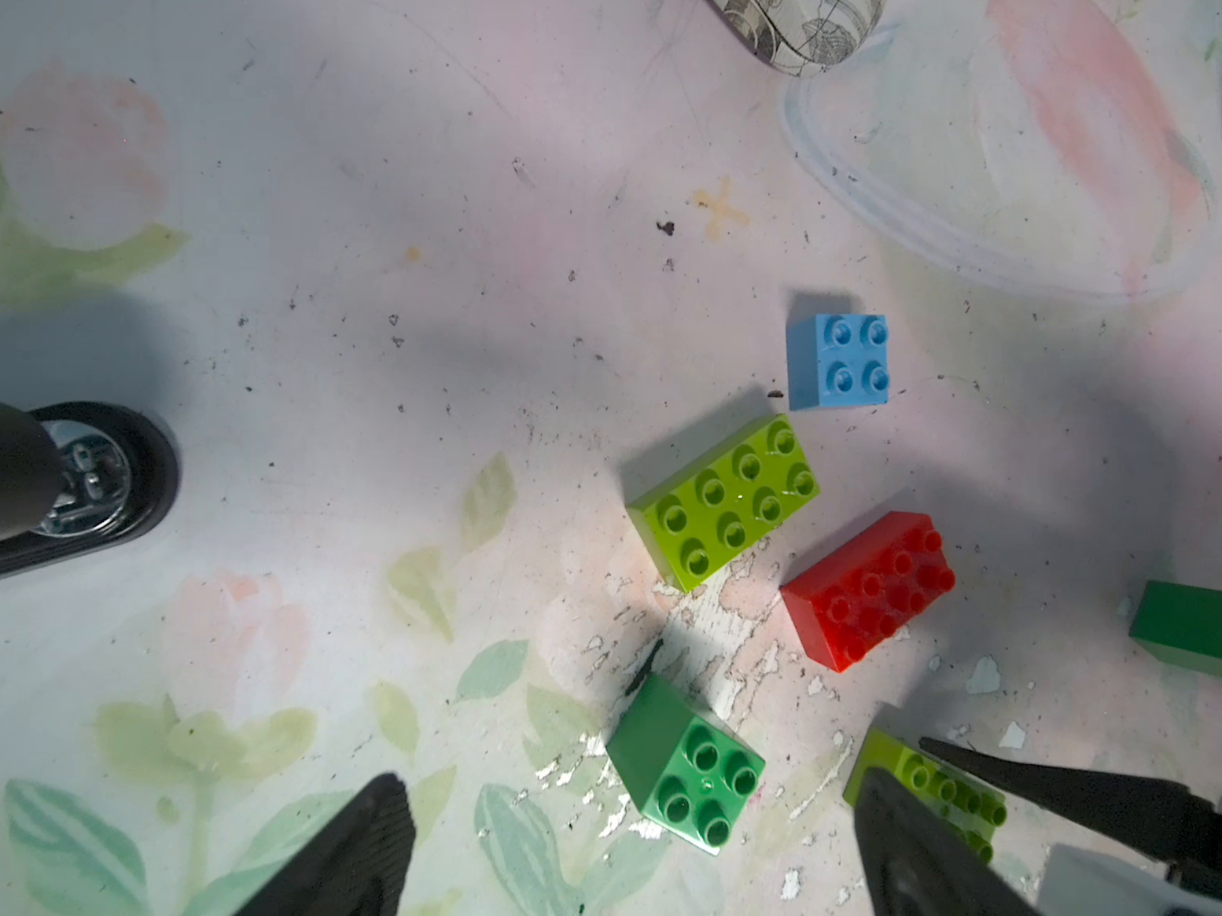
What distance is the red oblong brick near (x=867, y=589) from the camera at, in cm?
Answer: Estimated at 20.4 centimetres.
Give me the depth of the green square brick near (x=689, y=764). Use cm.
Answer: About 16.2 centimetres.
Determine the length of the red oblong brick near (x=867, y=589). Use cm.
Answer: Roughly 6.8 centimetres at its longest.
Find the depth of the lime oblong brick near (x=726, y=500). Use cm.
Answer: Roughly 18.5 centimetres from the viewpoint.
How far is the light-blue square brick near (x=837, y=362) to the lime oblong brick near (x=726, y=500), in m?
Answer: 0.067 metres or so.
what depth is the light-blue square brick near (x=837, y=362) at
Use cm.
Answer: The light-blue square brick near (x=837, y=362) sits about 19.8 centimetres away.
